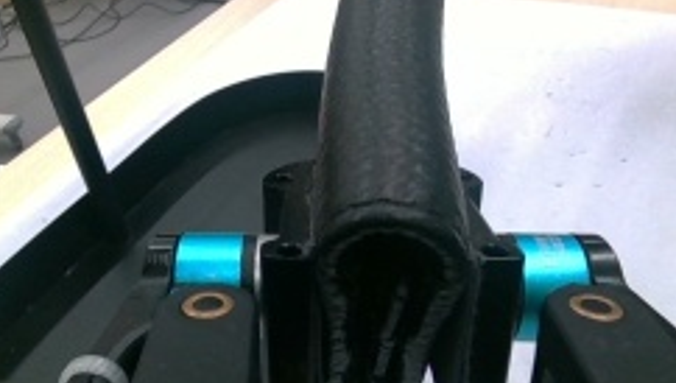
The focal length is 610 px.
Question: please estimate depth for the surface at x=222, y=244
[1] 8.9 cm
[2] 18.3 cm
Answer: 1

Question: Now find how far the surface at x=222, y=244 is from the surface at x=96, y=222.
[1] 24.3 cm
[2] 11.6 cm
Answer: 1

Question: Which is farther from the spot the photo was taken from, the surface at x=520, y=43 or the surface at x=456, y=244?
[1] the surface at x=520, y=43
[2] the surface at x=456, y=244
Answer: 1

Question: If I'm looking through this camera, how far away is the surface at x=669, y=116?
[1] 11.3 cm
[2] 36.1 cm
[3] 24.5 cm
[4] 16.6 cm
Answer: 2

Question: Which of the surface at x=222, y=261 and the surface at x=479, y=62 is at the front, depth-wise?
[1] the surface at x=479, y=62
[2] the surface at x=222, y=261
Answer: 2

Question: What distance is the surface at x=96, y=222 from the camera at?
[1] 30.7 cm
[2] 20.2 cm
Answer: 1

